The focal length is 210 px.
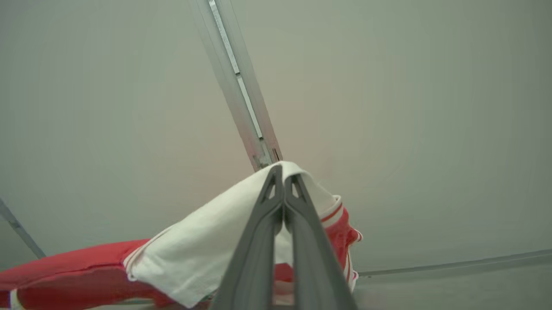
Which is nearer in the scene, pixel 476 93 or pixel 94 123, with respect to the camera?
pixel 476 93

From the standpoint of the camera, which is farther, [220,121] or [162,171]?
[162,171]

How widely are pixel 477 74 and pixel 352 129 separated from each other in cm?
24.5

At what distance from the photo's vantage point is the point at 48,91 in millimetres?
528

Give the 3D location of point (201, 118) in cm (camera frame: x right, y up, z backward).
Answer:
(-16.8, 8.0, -48.7)

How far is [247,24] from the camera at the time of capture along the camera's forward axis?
1.369 ft

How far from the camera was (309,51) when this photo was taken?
1.360 feet

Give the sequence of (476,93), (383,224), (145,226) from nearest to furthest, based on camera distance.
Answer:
1. (476,93)
2. (383,224)
3. (145,226)

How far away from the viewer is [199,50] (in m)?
0.44

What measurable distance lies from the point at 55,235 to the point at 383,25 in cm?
110.4

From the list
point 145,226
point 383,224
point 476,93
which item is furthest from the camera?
point 145,226

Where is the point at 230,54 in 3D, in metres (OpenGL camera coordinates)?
(-0.091, 0.206, -0.440)

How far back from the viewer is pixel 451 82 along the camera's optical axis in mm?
390

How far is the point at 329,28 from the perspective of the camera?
39.7 centimetres

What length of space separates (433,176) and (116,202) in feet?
2.65

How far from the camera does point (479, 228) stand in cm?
46.4

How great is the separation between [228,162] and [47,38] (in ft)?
1.79

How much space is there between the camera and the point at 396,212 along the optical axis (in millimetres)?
485

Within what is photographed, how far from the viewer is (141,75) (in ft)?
1.57

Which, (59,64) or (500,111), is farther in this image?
(59,64)

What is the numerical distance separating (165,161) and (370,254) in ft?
1.86

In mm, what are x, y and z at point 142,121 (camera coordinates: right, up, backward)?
(-322, 78, -511)

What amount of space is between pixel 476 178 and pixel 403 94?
9.70 inches
